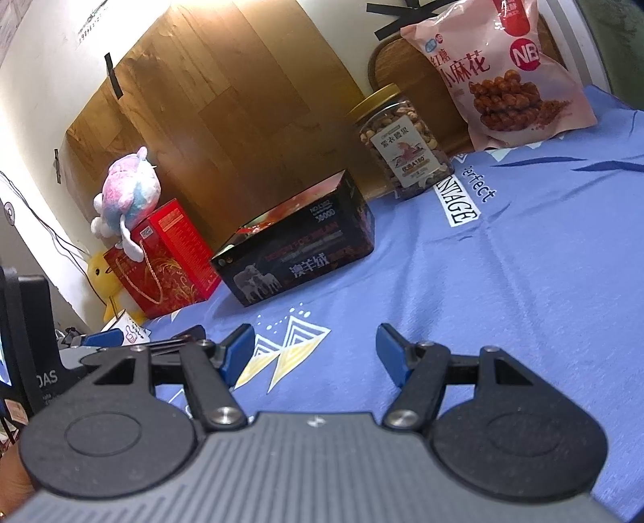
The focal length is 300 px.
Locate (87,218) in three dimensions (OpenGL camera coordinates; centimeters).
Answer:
(-63.1, 11.2, -65.7)

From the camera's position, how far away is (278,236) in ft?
1.144

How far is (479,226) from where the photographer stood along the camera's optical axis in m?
0.245

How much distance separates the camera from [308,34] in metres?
0.385

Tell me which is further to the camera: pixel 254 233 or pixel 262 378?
pixel 254 233

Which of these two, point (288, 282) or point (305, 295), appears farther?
point (288, 282)

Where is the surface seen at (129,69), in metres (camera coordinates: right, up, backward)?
(-0.384, 0.396, -0.446)

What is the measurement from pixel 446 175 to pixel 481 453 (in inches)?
15.99

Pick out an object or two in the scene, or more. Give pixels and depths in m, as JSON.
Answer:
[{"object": "gold lid", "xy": [375, 102], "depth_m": 0.366}, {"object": "pink snack bag", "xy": [499, 76], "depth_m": 0.271}]

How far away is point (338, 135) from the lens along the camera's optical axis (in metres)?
0.477

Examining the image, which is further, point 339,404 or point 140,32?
point 140,32

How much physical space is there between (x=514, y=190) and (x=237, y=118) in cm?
44.7

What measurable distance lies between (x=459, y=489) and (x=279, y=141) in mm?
530

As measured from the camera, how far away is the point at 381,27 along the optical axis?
0.376 m

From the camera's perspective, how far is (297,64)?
41.5 cm

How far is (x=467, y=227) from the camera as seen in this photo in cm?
25.4

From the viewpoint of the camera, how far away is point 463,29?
26.9 centimetres

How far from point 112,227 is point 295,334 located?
1.421ft
